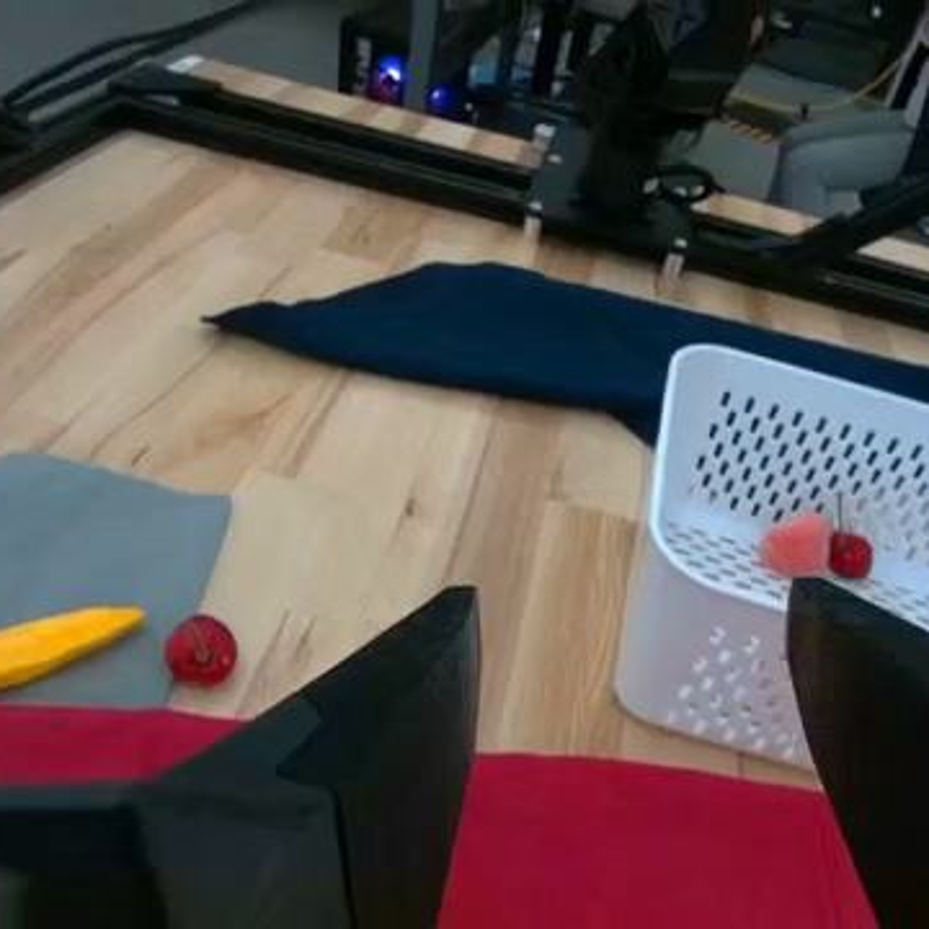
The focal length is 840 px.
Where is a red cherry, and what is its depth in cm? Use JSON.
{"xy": [202, 649], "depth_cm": 27.8}
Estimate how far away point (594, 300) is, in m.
0.532
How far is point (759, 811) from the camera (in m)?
0.276
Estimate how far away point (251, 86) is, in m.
0.694
